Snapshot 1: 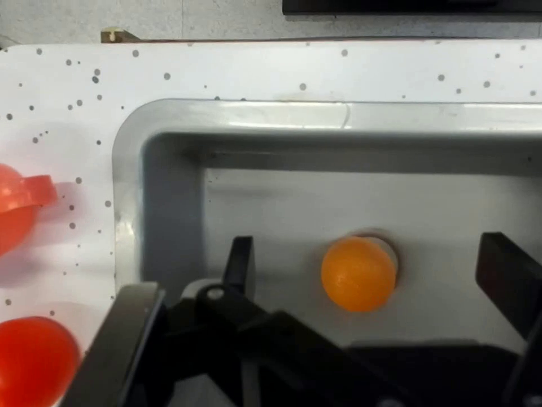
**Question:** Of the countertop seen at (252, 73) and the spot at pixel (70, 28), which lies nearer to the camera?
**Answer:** the countertop seen at (252, 73)

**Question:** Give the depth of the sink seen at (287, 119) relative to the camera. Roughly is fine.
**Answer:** 19 cm

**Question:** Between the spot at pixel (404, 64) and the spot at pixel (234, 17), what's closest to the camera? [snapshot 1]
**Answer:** the spot at pixel (404, 64)

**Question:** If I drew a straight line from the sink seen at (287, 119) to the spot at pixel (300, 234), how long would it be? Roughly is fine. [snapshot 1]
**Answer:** 9 cm

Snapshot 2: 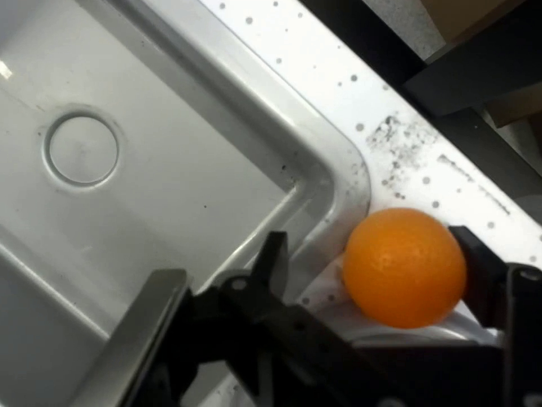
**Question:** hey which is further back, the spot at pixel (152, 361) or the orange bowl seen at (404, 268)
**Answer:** the orange bowl seen at (404, 268)

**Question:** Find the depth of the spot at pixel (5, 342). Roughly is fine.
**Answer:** 20 cm

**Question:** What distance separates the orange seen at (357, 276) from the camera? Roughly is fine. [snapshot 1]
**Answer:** 20 cm

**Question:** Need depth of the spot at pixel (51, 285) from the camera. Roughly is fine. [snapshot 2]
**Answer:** 24 cm

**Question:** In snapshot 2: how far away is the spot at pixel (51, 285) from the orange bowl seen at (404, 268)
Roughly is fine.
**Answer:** 19 cm

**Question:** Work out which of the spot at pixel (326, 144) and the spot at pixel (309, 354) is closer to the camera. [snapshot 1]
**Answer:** the spot at pixel (309, 354)

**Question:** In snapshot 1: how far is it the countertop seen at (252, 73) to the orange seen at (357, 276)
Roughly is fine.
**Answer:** 11 cm

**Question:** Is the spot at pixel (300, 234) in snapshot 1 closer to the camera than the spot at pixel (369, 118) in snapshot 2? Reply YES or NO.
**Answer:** NO

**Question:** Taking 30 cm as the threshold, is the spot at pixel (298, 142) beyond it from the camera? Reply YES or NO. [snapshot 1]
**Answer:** NO

